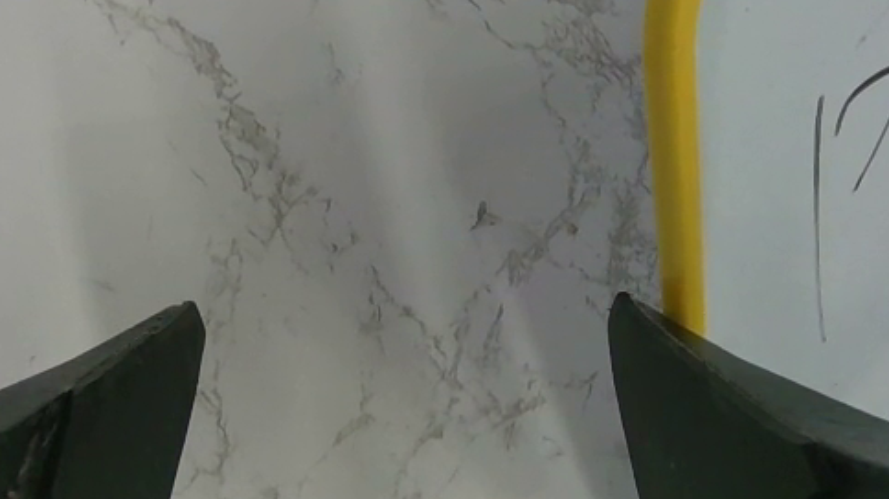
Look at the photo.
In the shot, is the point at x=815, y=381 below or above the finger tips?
below

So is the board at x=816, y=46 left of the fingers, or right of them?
right

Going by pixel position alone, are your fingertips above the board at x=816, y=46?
no

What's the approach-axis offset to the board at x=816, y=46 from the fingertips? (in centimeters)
2

